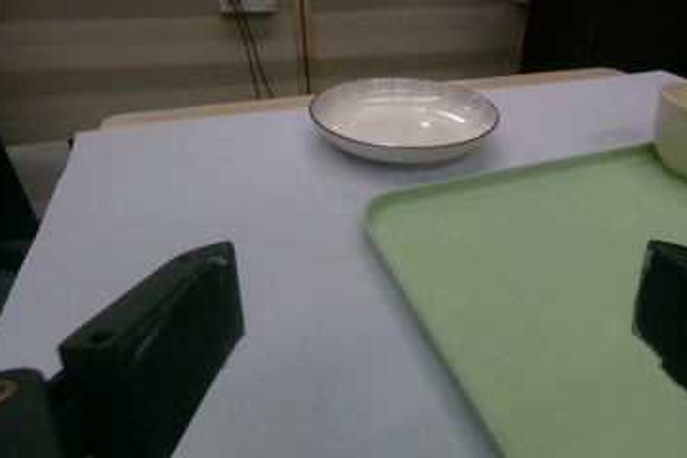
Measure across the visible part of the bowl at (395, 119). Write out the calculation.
Real span ≈ 17.2 cm
Edge pixels: (315, 121), (497, 121)
Span in pixels = 497 − 315 = 182 px
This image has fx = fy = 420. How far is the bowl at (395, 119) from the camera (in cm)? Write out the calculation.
Depth = focal length × real span / span in pixels = 420 × 17.2 / 182 = 39.7 cm
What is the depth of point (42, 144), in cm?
126.5
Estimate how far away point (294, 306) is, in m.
0.236
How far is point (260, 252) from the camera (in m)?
0.270
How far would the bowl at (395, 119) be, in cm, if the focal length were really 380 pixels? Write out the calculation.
Depth = focal length × real span / span in pixels = 380 × 17.2 / 182 = 35.9 cm
